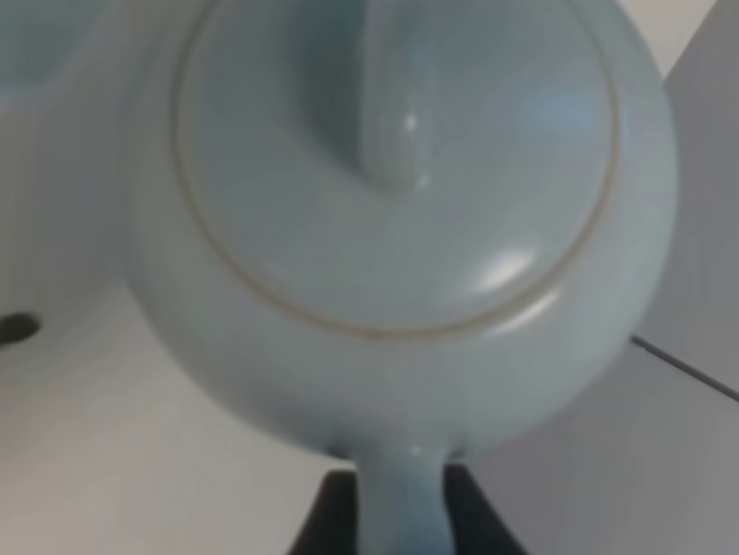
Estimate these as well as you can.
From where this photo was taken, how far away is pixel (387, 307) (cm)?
About 10.1 cm.
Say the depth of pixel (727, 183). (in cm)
I'd estimate 51.2 cm.
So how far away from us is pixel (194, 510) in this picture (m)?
About 0.306 m from the camera.
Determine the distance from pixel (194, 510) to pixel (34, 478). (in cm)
Roughly 6.8 cm in a straight line.
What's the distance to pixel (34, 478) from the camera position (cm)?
Somewhere near 25.1 cm.
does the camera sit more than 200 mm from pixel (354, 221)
Nope.
